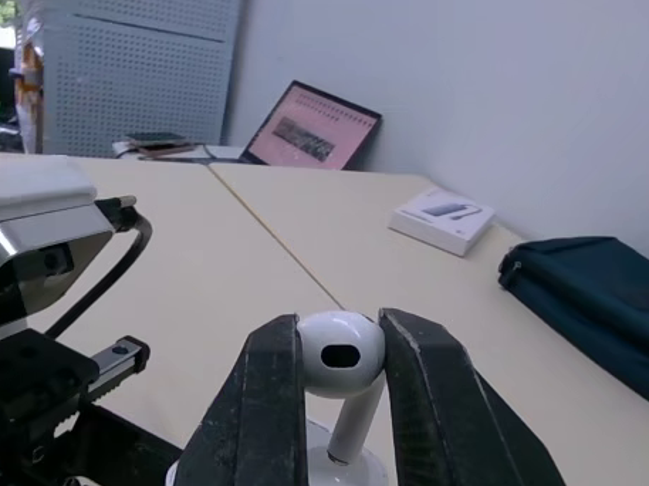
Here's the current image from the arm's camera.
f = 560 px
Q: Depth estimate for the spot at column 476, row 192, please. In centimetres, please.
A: about 82.6 centimetres
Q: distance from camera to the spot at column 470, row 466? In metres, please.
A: about 0.061 metres
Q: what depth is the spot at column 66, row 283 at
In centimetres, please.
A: about 16.3 centimetres
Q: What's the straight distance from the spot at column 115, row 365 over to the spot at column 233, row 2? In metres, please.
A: about 1.236 metres
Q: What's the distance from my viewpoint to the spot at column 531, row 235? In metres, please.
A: about 0.759 metres
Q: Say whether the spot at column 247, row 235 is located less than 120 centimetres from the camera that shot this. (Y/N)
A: Y
